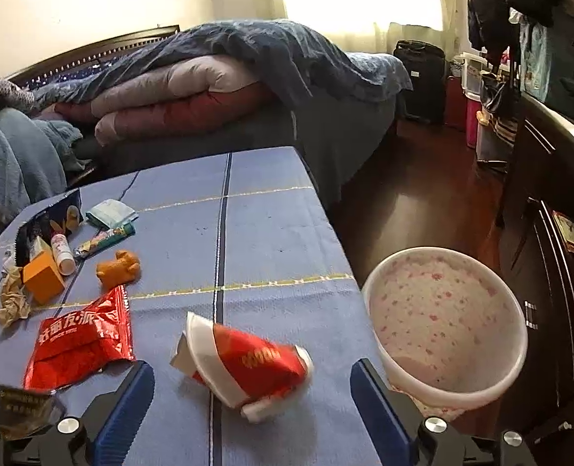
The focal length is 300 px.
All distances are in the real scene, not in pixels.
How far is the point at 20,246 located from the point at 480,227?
58.60 inches

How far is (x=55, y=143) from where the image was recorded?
64.2 cm

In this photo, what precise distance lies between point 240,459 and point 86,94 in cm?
104.1

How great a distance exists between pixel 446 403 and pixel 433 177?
1550 millimetres

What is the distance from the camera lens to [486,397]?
8.31 inches

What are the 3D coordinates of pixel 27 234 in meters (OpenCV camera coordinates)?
(-0.294, -0.013, 0.252)

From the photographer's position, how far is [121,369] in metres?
0.173

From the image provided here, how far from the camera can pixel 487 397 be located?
0.693ft

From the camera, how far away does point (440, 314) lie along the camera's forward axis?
1.397 feet

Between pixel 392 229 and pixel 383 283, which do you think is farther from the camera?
pixel 392 229

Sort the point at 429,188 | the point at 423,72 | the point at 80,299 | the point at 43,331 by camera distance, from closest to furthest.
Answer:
1. the point at 43,331
2. the point at 80,299
3. the point at 429,188
4. the point at 423,72

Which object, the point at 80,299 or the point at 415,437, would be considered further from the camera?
the point at 80,299

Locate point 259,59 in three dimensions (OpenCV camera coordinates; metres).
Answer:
(-0.039, -0.322, 0.485)

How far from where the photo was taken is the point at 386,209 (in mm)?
1272

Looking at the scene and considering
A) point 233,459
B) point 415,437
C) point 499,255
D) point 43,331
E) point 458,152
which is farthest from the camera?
point 458,152

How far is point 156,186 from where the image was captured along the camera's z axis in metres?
0.411

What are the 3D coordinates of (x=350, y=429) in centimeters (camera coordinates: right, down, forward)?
(3.9, 10.6, 13.9)

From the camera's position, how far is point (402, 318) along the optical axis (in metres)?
0.450

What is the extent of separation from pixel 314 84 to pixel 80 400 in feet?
2.582

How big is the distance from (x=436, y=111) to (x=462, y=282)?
241.5cm

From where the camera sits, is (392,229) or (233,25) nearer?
(233,25)

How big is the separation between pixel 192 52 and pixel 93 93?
43.9 centimetres

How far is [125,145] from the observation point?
2.360 feet
